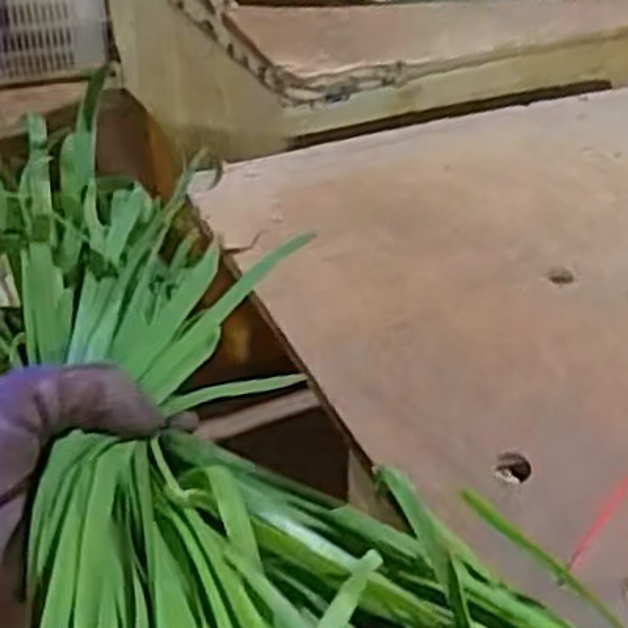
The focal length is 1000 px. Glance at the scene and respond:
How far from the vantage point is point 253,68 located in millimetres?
956

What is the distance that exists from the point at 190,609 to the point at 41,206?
20.3 centimetres

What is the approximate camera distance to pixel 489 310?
0.679 metres

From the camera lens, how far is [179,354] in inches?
18.29

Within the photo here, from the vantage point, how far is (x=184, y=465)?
411 mm

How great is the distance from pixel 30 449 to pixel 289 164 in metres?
0.460

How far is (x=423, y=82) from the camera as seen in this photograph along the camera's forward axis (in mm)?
940

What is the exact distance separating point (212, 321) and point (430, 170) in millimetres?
374

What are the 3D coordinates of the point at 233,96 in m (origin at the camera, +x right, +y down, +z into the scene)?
(-0.084, -0.225, 1.026)

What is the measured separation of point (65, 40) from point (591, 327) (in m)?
1.238

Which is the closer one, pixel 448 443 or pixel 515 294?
pixel 448 443

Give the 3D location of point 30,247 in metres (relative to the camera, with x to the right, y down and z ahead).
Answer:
(-0.126, -0.030, 0.449)

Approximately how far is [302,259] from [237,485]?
0.327 m

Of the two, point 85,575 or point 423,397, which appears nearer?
point 85,575

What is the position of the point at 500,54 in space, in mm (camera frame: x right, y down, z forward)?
(174, -243, 918)

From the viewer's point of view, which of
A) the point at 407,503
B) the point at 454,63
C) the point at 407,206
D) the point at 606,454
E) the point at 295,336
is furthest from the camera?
the point at 454,63

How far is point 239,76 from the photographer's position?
0.995 meters

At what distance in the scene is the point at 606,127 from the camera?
35.36 inches

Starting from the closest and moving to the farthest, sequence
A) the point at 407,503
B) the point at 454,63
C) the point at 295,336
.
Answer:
1. the point at 407,503
2. the point at 295,336
3. the point at 454,63

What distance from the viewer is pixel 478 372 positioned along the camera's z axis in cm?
62.8

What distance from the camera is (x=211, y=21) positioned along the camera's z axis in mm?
987

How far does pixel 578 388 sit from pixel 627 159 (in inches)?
11.81

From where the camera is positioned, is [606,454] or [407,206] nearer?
[606,454]
